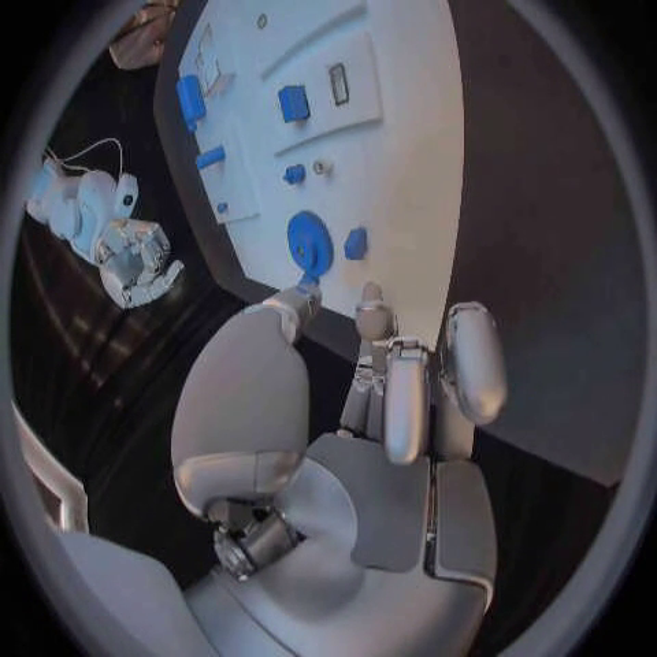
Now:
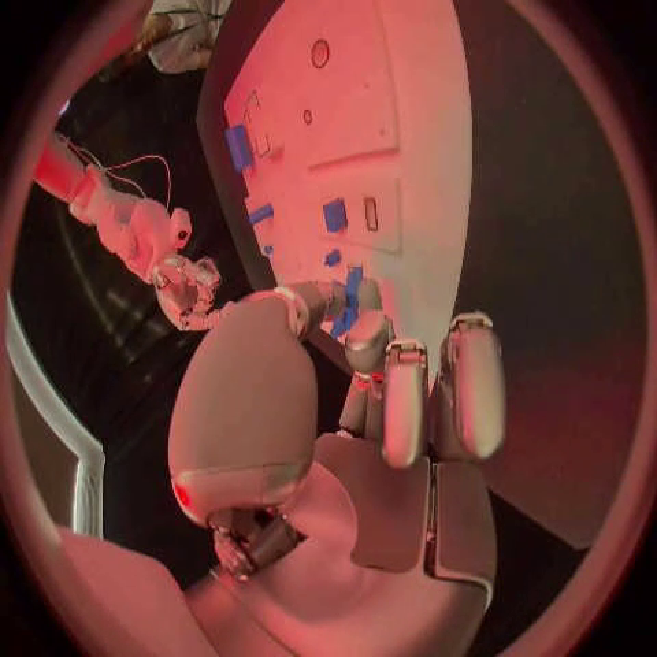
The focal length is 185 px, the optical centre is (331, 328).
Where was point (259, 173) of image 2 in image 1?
[209, 115]
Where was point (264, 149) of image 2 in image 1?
[214, 78]
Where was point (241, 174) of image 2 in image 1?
[192, 133]
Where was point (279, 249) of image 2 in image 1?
[233, 201]
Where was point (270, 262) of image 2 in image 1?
[226, 227]
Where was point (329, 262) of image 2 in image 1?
[289, 176]
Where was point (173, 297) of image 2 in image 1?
[115, 271]
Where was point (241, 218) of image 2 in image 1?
[196, 193]
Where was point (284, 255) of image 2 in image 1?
[238, 205]
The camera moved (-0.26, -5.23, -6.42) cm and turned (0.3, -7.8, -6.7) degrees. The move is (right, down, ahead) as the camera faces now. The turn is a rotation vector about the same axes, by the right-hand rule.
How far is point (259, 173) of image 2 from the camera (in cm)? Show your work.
Match in image 1: (209, 115)
Lens distortion: too large to triangulate
Depth by eye ≈ 24.9 cm
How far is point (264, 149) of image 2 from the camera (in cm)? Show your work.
Match in image 1: (214, 78)
Lens distortion: too large to triangulate
Depth by eye ≈ 18.1 cm
